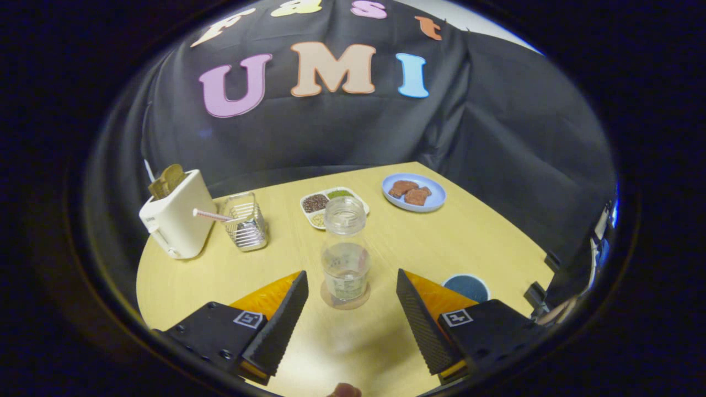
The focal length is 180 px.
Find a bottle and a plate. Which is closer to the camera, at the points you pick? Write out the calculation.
Bottle: pixel (344, 252), depth ≈ 16.7 cm
Plate: pixel (434, 200), depth ≈ 47.9 cm
Compare the depths: 16.7 < 47.9
Closer: bottle
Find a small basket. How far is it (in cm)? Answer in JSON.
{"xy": [246, 229], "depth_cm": 28.0}
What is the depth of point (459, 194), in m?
0.544
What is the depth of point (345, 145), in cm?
68.8
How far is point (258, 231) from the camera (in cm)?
29.6
